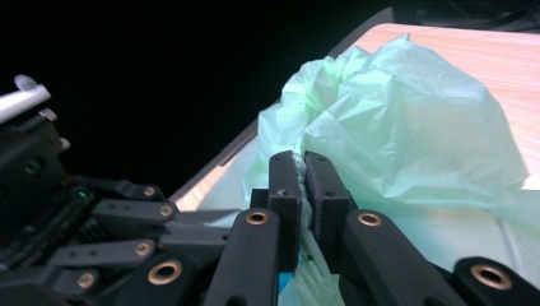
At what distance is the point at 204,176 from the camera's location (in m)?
0.47

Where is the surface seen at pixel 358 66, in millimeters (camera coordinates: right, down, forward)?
(49, -47, 151)

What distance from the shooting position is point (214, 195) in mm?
414

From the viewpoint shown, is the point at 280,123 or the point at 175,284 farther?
the point at 280,123

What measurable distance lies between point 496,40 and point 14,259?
1.750 ft

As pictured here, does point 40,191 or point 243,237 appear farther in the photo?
point 40,191

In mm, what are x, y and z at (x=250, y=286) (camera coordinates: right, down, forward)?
(-3, 23, 48)

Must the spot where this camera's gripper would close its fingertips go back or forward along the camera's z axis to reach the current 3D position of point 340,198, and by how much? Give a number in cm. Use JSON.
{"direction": "back", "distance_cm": 3.8}

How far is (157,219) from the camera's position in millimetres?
118

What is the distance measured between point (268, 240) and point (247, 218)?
10 mm

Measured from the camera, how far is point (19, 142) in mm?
137

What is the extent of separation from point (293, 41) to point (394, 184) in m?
1.11

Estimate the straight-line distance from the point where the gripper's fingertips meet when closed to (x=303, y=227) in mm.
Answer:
35

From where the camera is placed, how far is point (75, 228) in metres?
0.13

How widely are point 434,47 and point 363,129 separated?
0.39 metres

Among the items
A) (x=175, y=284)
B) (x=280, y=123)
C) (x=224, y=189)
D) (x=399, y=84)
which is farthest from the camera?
(x=224, y=189)

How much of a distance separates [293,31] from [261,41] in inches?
6.28

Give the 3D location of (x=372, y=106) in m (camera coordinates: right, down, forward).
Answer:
(0.047, -0.021, 0.126)

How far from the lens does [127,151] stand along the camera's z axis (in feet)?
2.94

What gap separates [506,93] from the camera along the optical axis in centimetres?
31.9

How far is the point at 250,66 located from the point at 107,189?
3.229 feet

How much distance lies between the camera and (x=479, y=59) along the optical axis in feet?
1.21

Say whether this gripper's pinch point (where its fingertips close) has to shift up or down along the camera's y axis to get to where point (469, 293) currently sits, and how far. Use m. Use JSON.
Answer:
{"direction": "down", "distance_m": 0.019}

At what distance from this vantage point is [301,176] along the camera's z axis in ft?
0.32

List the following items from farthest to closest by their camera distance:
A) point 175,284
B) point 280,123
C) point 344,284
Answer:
point 280,123
point 344,284
point 175,284

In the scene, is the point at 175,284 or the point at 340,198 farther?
the point at 340,198

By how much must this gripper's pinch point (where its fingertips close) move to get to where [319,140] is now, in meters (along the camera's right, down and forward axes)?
(0.014, -0.012, 0.015)
